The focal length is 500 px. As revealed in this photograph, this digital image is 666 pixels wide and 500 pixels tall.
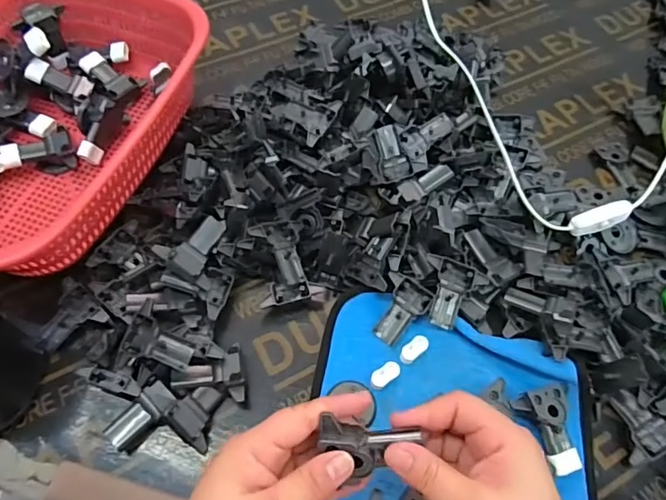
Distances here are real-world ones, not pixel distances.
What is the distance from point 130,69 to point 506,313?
48.7 cm

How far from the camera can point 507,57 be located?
24.89 inches

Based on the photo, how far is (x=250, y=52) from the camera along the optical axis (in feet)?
2.051

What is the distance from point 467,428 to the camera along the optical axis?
0.940 ft

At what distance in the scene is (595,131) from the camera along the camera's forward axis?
582 mm

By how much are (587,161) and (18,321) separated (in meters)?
0.598

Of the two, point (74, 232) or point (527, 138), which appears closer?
point (74, 232)

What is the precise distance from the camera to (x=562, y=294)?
0.450 m

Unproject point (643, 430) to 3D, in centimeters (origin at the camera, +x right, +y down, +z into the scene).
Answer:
(25.4, 14.7, 41.1)

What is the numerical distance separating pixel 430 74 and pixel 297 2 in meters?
0.247

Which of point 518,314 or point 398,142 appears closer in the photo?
point 518,314

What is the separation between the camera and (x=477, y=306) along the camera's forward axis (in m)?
0.456

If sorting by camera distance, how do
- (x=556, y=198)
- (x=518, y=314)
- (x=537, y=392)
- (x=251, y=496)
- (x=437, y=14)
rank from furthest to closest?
(x=437, y=14), (x=556, y=198), (x=518, y=314), (x=537, y=392), (x=251, y=496)

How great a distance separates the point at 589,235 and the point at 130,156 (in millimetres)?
438

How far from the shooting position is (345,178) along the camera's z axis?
0.503 m

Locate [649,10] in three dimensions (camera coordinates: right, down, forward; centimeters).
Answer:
(43.7, -33.1, 69.6)

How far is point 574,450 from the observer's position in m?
0.394

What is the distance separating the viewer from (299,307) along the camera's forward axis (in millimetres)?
462

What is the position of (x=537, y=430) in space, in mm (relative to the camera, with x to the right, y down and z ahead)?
(164, 144, 402)

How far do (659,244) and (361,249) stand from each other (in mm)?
299

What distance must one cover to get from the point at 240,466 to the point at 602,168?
49.4 cm

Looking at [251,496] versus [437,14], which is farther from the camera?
[437,14]

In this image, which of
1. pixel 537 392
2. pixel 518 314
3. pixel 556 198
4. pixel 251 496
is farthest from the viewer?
pixel 556 198
